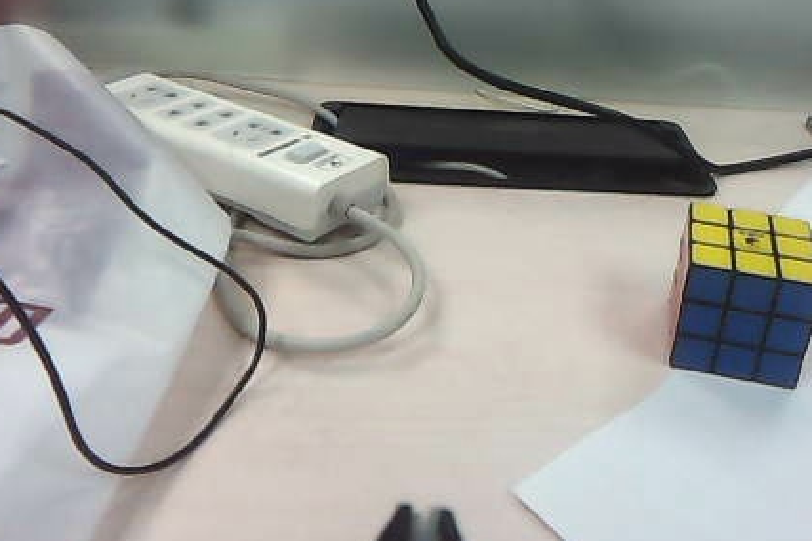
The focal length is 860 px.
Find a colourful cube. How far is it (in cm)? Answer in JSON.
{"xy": [748, 279], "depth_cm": 36.9}
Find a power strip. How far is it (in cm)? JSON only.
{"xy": [290, 174], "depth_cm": 43.5}
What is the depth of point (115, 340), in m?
0.334
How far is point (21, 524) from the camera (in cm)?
27.1
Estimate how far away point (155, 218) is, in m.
0.382
